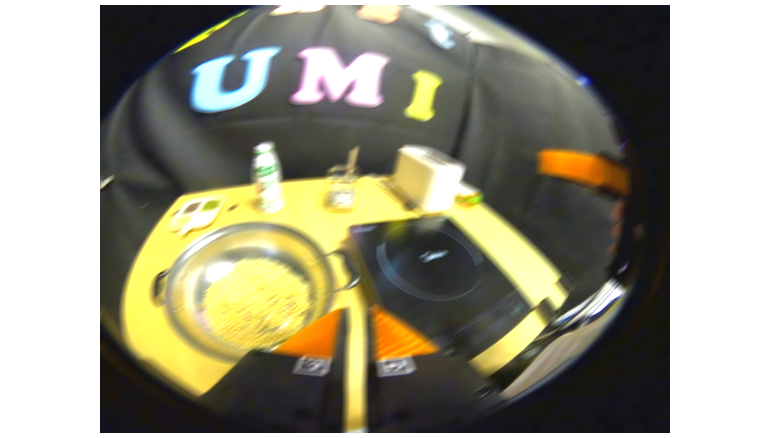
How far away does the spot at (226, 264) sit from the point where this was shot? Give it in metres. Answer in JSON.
{"value_m": 0.250}
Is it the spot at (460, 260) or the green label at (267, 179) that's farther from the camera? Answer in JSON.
{"value": "green label at (267, 179)"}
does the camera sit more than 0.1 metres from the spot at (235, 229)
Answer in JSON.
{"value": true}
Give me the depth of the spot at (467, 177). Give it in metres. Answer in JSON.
{"value_m": 1.068}
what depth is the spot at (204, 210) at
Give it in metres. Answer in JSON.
{"value_m": 0.354}
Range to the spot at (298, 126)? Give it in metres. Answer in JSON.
{"value_m": 0.543}
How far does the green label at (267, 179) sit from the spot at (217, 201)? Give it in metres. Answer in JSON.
{"value_m": 0.225}
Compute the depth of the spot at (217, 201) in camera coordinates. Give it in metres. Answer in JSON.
{"value_m": 0.403}
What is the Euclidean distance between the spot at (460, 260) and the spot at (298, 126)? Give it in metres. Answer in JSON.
{"value_m": 0.668}
